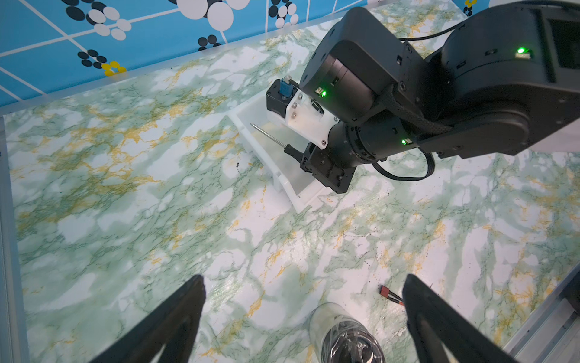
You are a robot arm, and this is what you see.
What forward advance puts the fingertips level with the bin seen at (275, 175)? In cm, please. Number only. 19.8
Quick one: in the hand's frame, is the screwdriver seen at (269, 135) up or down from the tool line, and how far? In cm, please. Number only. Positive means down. 3.5
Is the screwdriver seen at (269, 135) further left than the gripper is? Yes
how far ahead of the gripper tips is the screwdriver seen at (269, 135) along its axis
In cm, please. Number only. 31.8
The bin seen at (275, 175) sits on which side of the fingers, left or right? left
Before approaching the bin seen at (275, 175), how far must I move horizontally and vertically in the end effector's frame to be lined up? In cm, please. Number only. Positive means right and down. -3.4, 5.3
